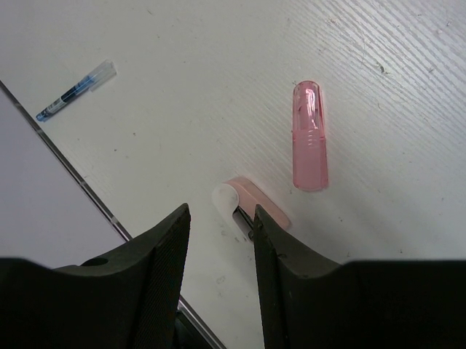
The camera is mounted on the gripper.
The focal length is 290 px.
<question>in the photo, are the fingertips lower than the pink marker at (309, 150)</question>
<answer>yes</answer>
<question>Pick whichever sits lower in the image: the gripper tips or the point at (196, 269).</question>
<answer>the point at (196, 269)</answer>
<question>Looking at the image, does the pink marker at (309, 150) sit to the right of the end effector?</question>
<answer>yes</answer>
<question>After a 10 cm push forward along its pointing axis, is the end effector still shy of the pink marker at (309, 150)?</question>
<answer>no</answer>
